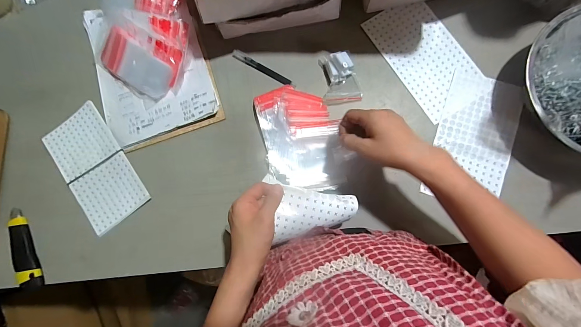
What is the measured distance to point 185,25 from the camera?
0.51m

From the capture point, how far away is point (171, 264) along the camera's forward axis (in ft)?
1.80

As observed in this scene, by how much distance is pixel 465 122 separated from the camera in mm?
479

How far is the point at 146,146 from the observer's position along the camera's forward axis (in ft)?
1.63

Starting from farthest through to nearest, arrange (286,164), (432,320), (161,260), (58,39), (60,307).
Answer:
(60,307), (58,39), (161,260), (286,164), (432,320)

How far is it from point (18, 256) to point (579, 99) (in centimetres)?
98.0

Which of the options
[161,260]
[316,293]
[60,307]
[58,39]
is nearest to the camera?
[316,293]

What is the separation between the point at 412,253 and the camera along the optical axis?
0.27 metres

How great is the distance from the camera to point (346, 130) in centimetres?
41.4

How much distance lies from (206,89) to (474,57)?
506 mm

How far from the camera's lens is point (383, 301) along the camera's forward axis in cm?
21.2

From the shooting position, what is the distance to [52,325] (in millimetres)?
839

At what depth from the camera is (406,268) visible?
24.0 cm

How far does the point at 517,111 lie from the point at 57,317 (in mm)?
1331

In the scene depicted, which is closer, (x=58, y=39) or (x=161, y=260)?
(x=161, y=260)

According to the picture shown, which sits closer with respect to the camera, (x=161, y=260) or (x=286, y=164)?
(x=286, y=164)

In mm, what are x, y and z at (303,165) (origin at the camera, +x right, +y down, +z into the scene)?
(23, 4, 476)

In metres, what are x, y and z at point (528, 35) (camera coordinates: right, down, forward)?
(0.423, -0.227, 0.478)

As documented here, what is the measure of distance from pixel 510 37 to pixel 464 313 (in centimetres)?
52.7

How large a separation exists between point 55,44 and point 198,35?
0.35 meters

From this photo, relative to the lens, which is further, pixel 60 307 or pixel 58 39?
pixel 60 307

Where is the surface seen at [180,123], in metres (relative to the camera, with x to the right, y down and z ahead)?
(-0.205, -0.074, 0.504)

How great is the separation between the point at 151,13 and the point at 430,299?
60.9cm
